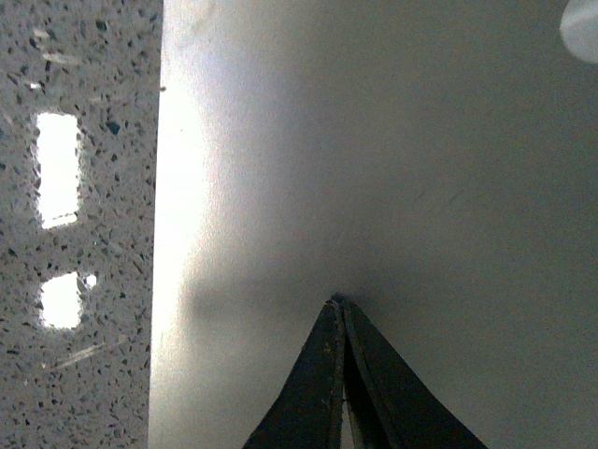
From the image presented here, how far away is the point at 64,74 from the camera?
95 millimetres

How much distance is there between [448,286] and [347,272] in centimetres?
3.0

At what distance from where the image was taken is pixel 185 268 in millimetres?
104

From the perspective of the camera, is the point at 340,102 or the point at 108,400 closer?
the point at 340,102

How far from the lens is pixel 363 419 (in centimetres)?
7.8

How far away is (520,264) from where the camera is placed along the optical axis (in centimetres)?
10.7

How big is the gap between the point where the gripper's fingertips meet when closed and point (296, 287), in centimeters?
1.2

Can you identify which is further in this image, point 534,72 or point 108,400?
point 108,400

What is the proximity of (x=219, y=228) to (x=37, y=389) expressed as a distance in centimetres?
8.1

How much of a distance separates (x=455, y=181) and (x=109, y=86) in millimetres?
95

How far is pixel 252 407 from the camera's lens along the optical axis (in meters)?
0.112

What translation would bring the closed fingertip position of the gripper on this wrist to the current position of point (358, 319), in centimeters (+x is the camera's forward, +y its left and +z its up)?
(-1.2, -0.6, 0.1)

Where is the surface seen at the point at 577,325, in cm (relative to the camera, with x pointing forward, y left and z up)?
(11.4, -8.6, -3.0)

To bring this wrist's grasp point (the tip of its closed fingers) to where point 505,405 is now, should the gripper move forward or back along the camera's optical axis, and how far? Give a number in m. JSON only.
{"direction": "forward", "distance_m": 0.018}

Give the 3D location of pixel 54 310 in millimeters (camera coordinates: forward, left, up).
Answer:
(110, 73, -24)

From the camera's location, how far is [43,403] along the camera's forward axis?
0.384 feet

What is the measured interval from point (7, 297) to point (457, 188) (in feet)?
0.438

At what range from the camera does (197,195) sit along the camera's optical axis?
0.324ft

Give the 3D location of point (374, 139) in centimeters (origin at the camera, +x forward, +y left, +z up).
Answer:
(9.7, -1.9, 2.3)

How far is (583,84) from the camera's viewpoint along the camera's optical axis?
9.7 centimetres

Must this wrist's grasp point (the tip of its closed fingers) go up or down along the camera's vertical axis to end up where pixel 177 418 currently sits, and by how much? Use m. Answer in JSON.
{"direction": "down", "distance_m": 0.036}

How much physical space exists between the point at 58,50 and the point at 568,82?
0.433 feet

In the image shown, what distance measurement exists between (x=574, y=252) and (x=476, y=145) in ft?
0.147

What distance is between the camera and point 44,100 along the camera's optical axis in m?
0.097
